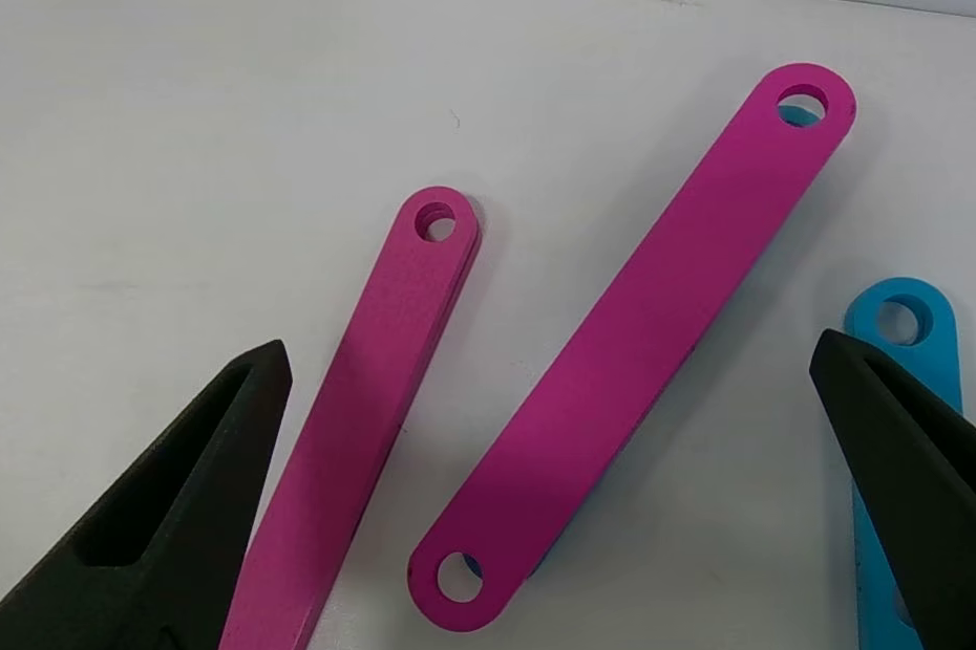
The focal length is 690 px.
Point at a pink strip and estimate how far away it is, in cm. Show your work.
Position in the image: (514, 504)
Edge pixels: (430, 618), (832, 73)
Size in the image = sqrt((832 - 430)^2 + (618 - 73)^2) = 677 px
True size ≈ 13.0 cm
Depth = focal length * true size / size in the image = 690 * 13.0 / 677 = 13.2 cm
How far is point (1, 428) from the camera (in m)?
0.165
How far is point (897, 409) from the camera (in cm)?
9.8
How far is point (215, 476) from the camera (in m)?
0.094
